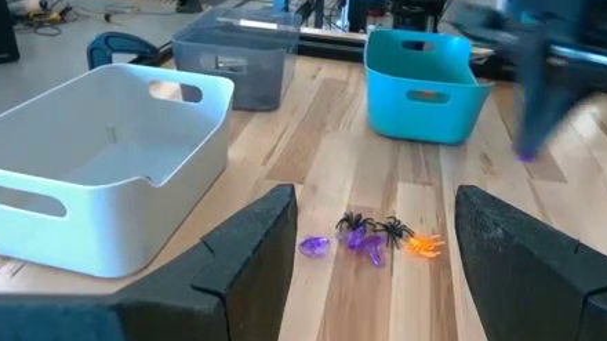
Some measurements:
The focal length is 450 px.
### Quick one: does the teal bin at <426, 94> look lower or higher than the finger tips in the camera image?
Higher.

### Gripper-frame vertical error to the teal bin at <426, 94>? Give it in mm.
77mm down.

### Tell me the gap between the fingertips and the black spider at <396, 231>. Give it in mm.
270mm.

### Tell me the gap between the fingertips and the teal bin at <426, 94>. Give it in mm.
405mm.

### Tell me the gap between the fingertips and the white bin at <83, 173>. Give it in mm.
383mm.

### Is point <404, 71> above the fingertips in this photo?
Yes.

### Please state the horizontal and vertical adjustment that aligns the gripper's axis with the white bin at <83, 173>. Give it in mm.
245mm to the left, then 119mm down.

